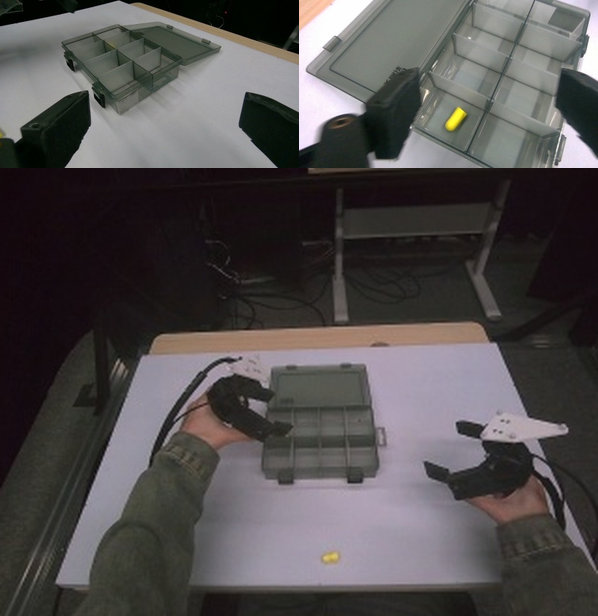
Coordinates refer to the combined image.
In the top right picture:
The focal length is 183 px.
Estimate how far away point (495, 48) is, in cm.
23.4
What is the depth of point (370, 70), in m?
0.215
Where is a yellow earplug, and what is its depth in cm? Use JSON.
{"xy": [456, 117], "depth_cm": 18.2}
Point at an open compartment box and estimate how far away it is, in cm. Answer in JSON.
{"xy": [512, 70], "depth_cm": 20.0}
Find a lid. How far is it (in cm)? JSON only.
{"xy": [396, 33], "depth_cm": 23.9}
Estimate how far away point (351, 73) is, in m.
0.213
